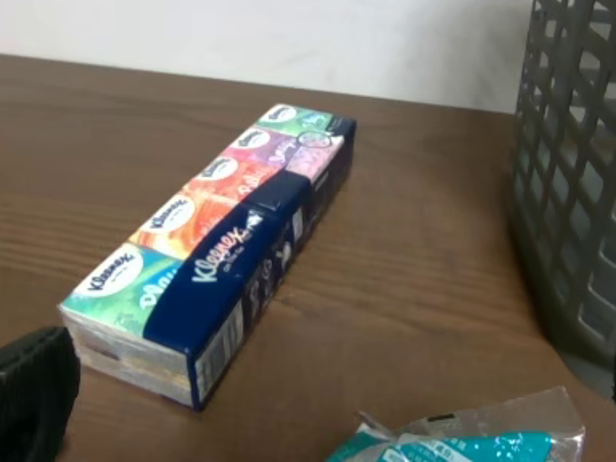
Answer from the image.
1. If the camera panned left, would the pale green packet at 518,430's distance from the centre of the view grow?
yes
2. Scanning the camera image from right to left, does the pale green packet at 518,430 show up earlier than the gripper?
yes
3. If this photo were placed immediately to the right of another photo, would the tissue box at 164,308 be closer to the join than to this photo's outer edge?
yes
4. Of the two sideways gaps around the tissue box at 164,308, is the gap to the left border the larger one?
no
